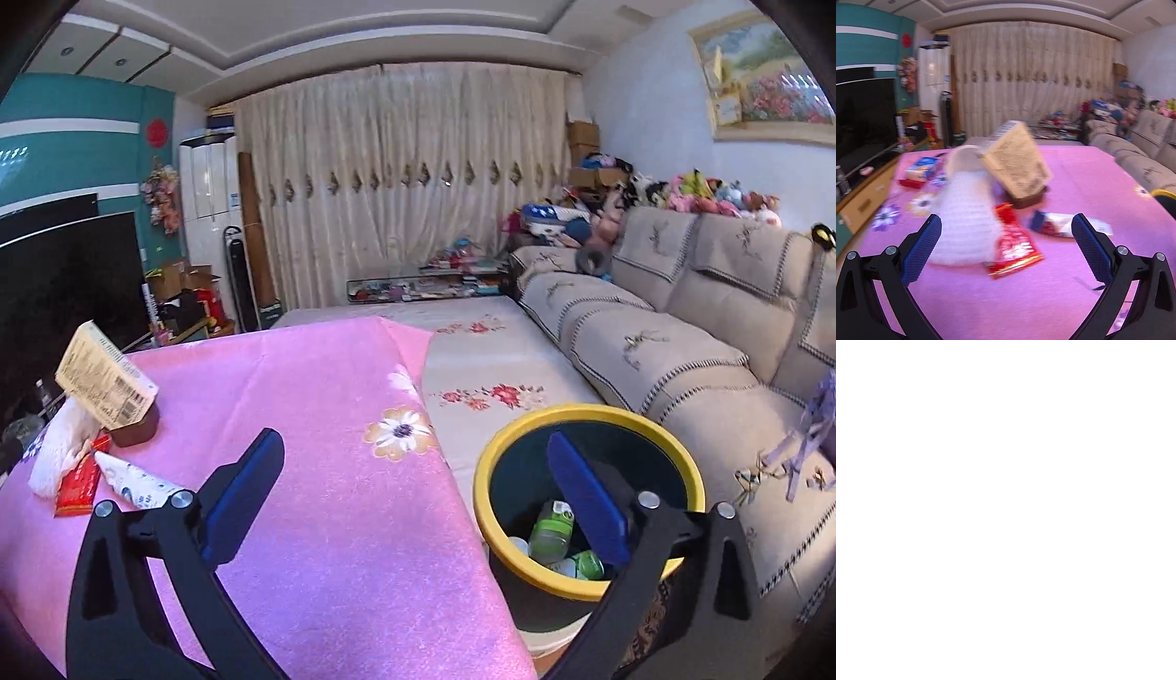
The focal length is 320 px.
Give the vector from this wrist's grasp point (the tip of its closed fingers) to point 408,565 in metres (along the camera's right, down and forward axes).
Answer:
(-0.005, 0.091, 0.022)

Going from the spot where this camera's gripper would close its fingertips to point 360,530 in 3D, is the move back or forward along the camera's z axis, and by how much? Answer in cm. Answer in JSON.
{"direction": "forward", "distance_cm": 4.7}

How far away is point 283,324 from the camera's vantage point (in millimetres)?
2277

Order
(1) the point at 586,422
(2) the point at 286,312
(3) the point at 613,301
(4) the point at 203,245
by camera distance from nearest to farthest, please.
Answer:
1. (1) the point at 586,422
2. (3) the point at 613,301
3. (4) the point at 203,245
4. (2) the point at 286,312

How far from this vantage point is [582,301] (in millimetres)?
1337

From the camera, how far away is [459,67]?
1.985 metres

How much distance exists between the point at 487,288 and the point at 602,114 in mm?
1909

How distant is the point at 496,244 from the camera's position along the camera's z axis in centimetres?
264.8

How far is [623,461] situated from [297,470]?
1.137 ft

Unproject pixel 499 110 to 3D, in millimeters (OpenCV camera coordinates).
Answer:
(707, -1964, 2145)

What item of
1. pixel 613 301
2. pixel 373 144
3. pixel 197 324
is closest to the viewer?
pixel 613 301

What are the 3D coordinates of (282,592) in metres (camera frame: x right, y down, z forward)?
(-0.076, 0.141, 0.129)

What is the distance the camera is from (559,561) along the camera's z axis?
0.299 m

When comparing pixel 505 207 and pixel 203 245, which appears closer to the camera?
pixel 203 245

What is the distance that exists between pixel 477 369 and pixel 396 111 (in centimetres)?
225.4

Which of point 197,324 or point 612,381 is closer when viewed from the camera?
point 612,381

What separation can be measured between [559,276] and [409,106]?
6.229ft

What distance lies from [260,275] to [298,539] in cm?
274.8

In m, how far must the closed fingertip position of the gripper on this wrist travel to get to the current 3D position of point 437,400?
1.093

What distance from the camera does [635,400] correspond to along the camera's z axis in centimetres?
80.4

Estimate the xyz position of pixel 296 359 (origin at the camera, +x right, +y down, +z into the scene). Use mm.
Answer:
(-152, 21, 390)

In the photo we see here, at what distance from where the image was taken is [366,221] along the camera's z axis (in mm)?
2652

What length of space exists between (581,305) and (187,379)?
4.750ft

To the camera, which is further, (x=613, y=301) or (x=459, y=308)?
(x=459, y=308)

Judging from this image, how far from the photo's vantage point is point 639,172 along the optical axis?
159.3 cm

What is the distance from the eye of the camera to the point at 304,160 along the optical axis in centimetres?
235.1

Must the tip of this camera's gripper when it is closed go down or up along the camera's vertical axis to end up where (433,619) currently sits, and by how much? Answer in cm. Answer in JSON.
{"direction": "down", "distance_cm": 10.4}
